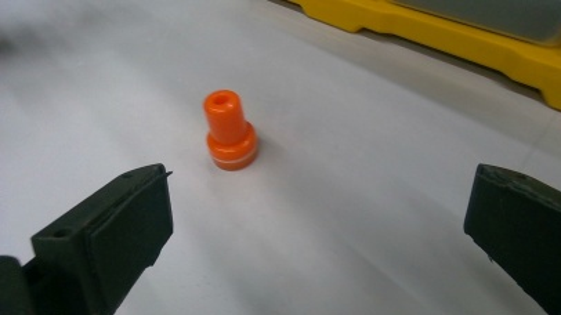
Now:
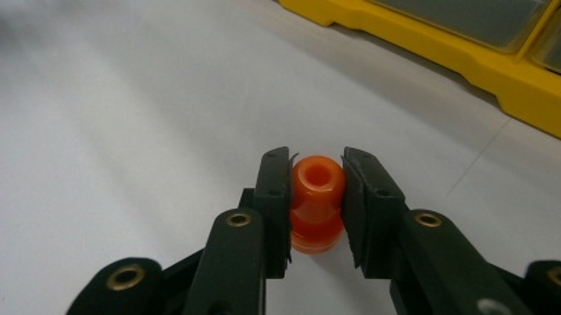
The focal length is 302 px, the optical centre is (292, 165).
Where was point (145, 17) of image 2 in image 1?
[171, 27]
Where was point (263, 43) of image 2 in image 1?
[293, 49]
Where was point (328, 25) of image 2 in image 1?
[356, 31]
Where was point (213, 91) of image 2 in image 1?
[249, 93]
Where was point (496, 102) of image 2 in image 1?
[540, 97]
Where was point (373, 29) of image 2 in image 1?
[406, 32]
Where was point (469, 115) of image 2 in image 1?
[513, 110]
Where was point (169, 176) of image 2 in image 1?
[212, 174]
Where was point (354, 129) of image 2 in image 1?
[399, 126]
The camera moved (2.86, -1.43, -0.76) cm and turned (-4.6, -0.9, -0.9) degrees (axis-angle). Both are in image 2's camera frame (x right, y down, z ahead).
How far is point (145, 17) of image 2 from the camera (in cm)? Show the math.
Same point in image 1: (171, 27)
Lens distortion: small
With the camera's turn undone = (171, 27) rotated by (4.6, 0.9, 0.9) degrees = (174, -4)
Parallax in x = 174 - 145 = 29 px
Pixels from centre = 174 - 292 = -118 px
Depth = (focal length · move right - pixels from centre · move ahead) / parallax = (302 · 2.86 - (-118) · (-0.76)) / 29 = (863.72 - 89.68) / 29 = 774.04 / 29 = 26.7 cm
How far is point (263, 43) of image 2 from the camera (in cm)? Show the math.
Same point in image 1: (293, 49)
Lens distortion: small
With the camera's turn undone = (293, 49) rotated by (4.6, 0.9, 0.9) degrees = (300, 20)
Parallax in x = 300 - 263 = 37 px
Pixels from centre = 300 - 292 = 8 px
Depth = (focal length · move right - pixels from centre · move ahead) / parallax = (302 · 2.86 - 8 · (-0.76)) / 37 = (863.72 - (-6.08)) / 37 = 869.8 / 37 = 23.5 cm
